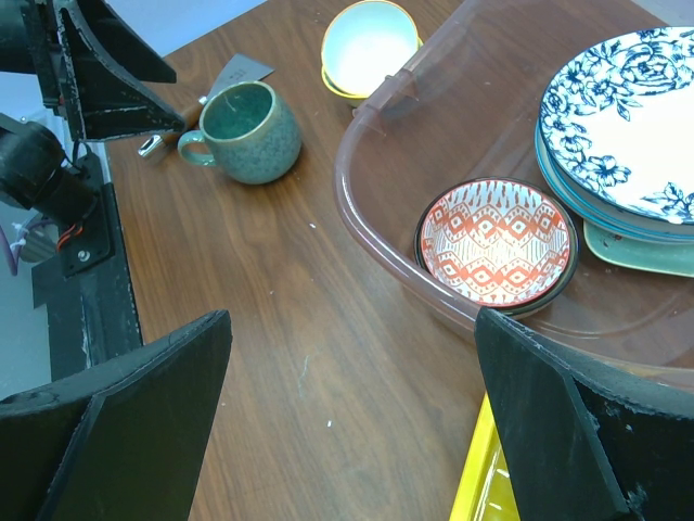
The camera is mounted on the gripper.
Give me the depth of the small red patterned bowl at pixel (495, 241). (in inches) 15.5
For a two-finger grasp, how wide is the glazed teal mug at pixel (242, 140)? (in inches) 4.6
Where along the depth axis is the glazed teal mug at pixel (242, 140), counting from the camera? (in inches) 17.8
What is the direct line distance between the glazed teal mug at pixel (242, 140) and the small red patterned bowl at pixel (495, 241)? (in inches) 11.0
